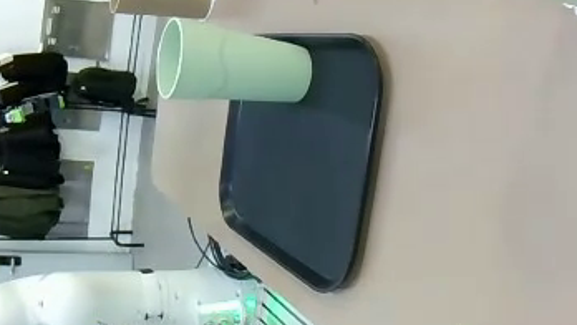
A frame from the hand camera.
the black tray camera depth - 27.0 in
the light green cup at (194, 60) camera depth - 23.3 in
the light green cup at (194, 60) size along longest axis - 6.8 in
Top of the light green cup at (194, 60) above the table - 6.2 in
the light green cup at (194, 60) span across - 2.7 in
